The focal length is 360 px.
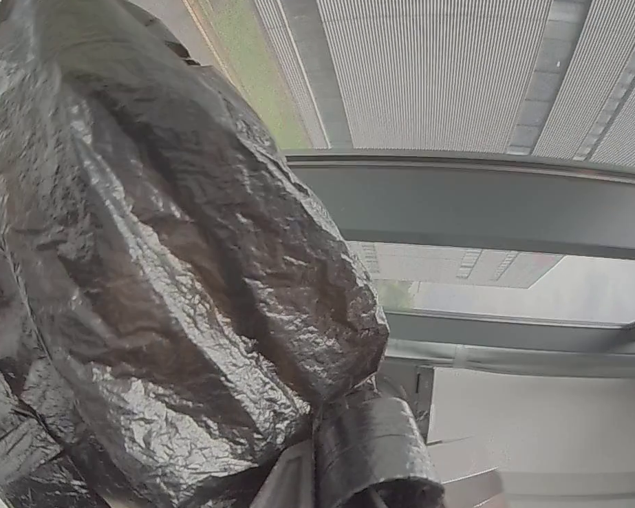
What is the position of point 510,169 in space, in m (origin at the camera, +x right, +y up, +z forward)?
(0.378, 0.166, 0.638)

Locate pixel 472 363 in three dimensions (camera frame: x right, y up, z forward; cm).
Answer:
(95.0, -67.0, 202.6)

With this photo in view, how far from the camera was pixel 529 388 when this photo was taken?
84.71 inches

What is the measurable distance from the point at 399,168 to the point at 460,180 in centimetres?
12.4

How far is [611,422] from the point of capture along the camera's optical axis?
6.547 ft

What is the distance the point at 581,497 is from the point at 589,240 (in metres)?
2.771

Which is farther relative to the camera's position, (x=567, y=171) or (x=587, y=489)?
(x=587, y=489)

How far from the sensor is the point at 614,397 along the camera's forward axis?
201.7cm

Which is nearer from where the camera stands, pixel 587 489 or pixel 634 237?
pixel 634 237

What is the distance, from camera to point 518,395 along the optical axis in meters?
2.161

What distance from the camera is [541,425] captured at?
210.9cm

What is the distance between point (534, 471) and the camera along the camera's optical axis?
2069 millimetres

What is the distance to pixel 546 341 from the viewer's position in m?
1.699

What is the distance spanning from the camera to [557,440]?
6.799 feet

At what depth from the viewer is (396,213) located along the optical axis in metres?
0.669

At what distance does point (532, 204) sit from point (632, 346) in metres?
1.756

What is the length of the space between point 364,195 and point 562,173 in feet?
1.302

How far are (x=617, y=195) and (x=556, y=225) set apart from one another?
0.159 meters

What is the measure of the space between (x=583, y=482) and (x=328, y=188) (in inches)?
117.07

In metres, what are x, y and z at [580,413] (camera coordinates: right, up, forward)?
(1.890, -1.130, 2.062)
